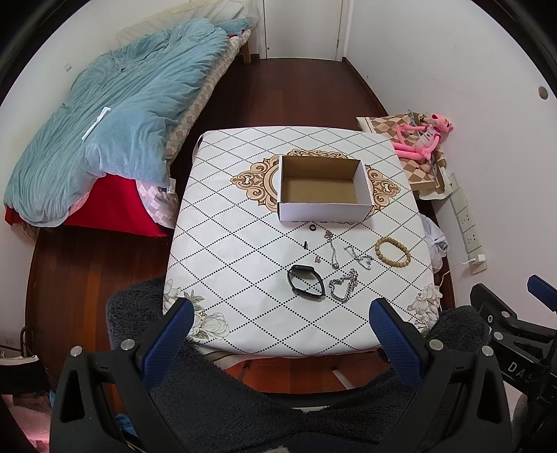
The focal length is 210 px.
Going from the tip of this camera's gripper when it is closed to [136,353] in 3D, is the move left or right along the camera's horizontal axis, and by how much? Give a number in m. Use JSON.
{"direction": "left", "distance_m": 0.056}

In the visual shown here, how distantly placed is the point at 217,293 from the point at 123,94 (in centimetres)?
93.8

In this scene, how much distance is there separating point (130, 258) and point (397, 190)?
1.119 meters

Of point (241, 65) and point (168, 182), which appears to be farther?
point (241, 65)

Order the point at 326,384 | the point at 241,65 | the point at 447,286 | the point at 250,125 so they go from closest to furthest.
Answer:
the point at 326,384, the point at 447,286, the point at 250,125, the point at 241,65

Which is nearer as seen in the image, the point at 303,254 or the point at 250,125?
the point at 303,254

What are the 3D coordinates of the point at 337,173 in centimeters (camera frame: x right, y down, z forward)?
(12.8, -14.2, 45.4)

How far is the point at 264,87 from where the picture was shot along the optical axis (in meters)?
1.427

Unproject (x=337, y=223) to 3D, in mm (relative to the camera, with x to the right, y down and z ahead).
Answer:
(117, -27, 429)

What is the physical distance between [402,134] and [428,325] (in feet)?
2.998

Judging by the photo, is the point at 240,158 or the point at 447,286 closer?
the point at 240,158

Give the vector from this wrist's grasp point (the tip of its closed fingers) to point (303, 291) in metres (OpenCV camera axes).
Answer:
(0.040, 0.062, 0.235)

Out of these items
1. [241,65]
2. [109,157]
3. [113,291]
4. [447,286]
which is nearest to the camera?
[109,157]

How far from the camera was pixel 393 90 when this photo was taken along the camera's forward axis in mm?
1020

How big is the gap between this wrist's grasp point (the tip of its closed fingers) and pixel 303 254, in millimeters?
275

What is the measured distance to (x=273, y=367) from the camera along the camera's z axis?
0.676m

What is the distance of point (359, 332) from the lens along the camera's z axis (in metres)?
0.340

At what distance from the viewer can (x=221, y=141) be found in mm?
537

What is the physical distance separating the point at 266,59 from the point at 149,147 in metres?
2.191

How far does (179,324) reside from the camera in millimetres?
90

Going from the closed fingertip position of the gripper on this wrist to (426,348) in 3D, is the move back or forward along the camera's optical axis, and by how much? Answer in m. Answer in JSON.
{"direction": "back", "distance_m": 0.069}

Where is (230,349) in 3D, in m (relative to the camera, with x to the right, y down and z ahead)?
(-0.087, 0.198, 0.331)

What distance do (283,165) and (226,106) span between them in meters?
1.237

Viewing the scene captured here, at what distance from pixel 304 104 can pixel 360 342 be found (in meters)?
1.501

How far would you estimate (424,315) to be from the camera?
343 millimetres

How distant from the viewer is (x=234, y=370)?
64.2 cm

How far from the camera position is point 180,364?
282mm
